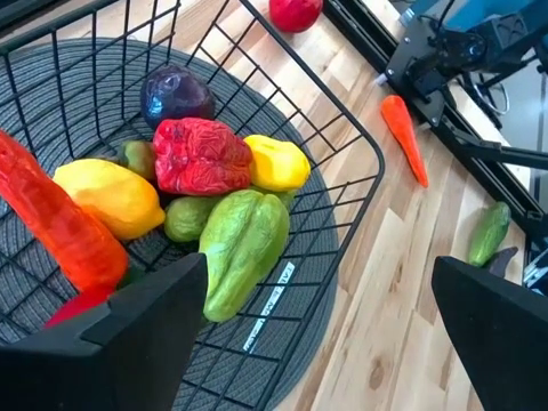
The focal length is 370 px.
- To drag the long red chilli at x=35, y=194 toward the centre of the photo, which way should it be pulled, right or left?
- right
- Would a rightward sideways sweep of the gripper, in the camera's view, be the direction that could clip the long red chilli at x=35, y=194?
- no
- If you read the image row by row starting at the bottom edge, which of the green pepper at x=241, y=244 or the crinkled red pepper at x=199, y=156 comes up first?
- the green pepper
- To grab the green pepper at x=241, y=244, should the gripper head right or left in the camera's view?
- left
